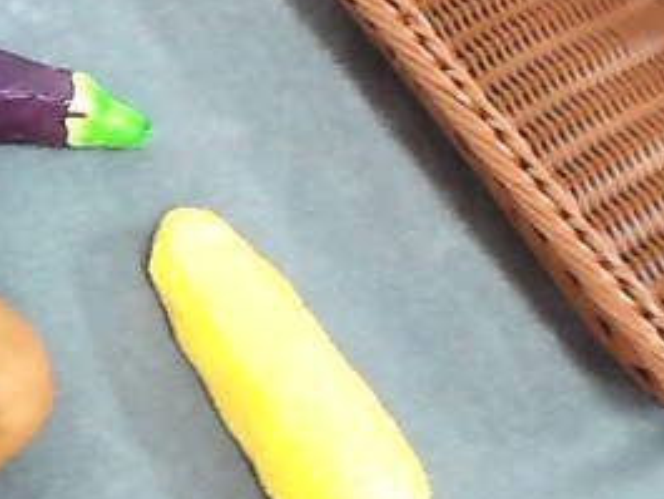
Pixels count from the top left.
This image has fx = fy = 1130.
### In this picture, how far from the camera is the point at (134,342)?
Somewhere near 0.383 meters.

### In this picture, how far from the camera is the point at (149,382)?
Somewhere near 0.377 meters.

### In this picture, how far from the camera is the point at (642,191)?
Somewhere near 0.456 meters.

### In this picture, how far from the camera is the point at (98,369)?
Somewhere near 0.375 meters.

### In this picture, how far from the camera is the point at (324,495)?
Somewhere near 0.332 meters.

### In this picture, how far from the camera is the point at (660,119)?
Somewhere near 0.478 meters.

